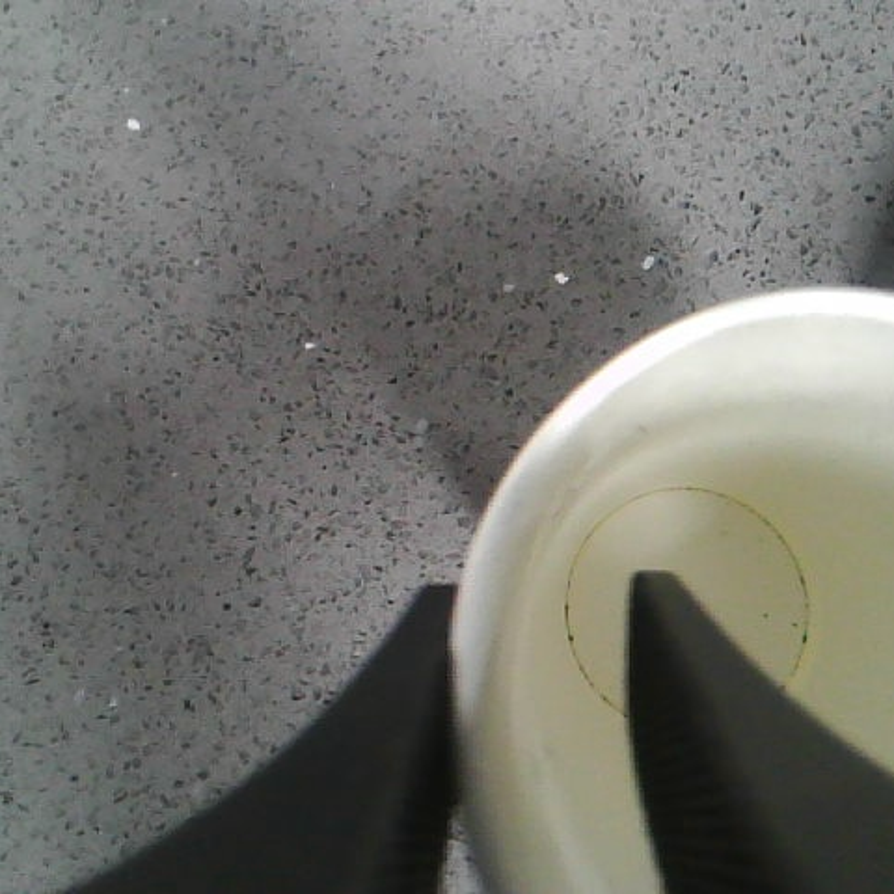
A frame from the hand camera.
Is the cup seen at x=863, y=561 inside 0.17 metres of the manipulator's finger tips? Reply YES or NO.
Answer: YES
